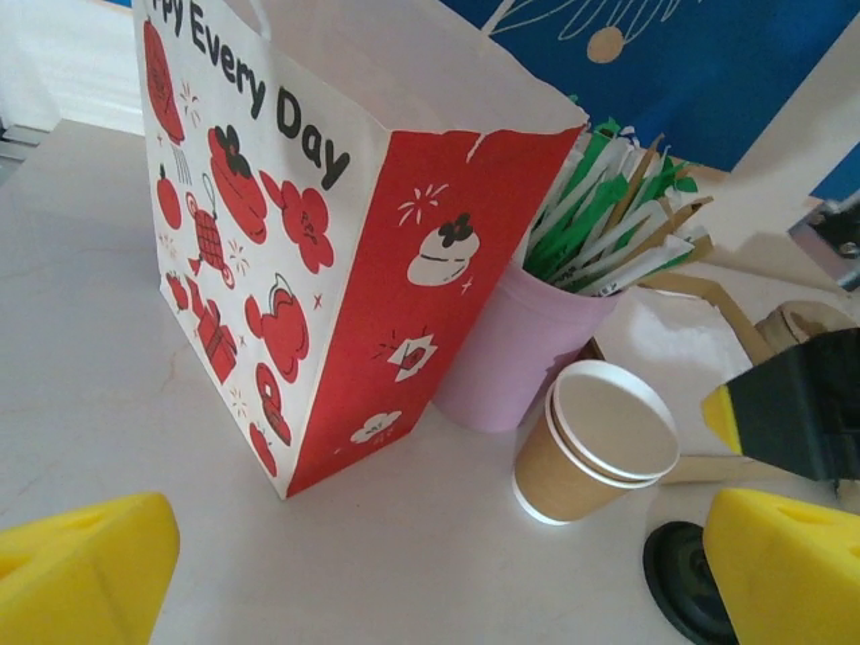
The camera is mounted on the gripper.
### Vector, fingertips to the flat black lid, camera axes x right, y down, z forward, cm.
(17.5, 15.1, 27.6)

